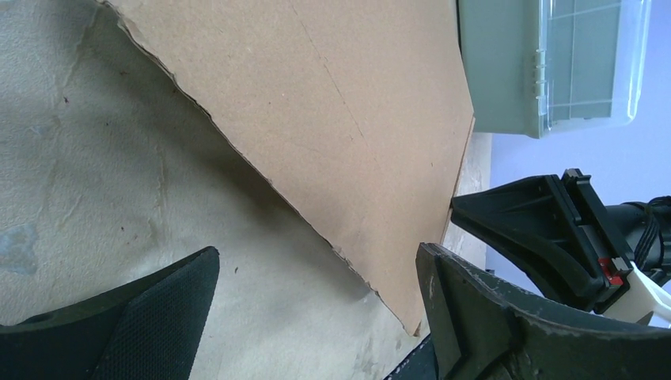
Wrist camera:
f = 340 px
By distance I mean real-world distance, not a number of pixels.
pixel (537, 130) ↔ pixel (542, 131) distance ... 0.008 meters
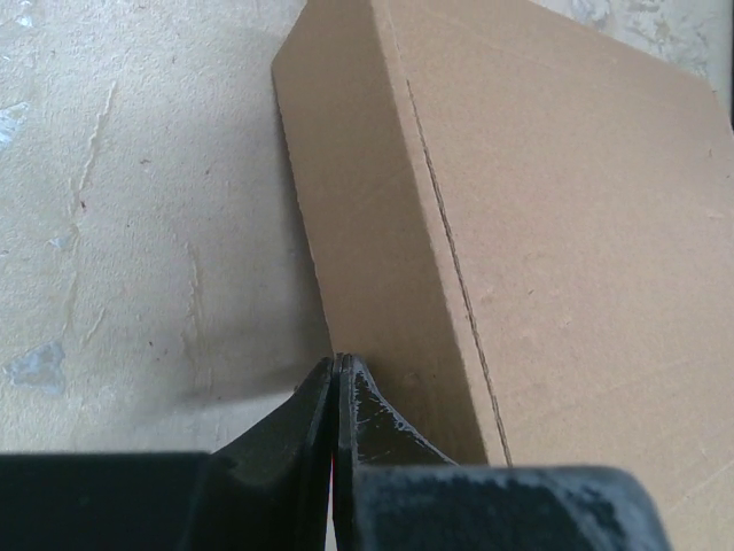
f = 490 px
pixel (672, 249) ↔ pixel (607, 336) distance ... 0.071 meters
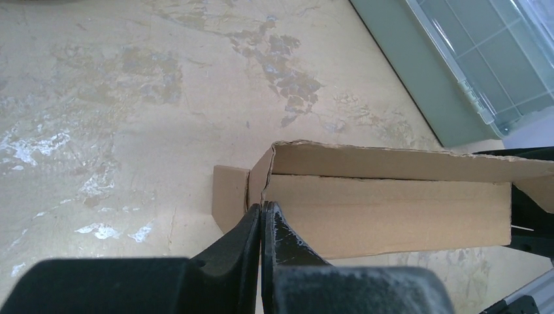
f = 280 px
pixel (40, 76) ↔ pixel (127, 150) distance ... 0.123 meters
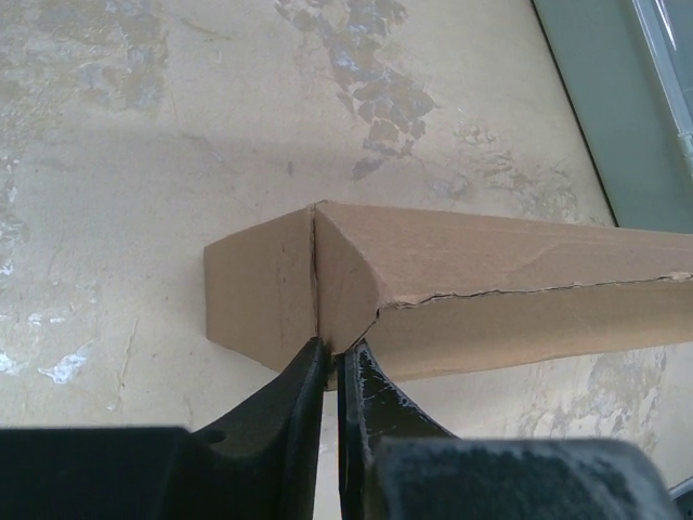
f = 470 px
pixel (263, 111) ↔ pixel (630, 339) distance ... 0.278 meters
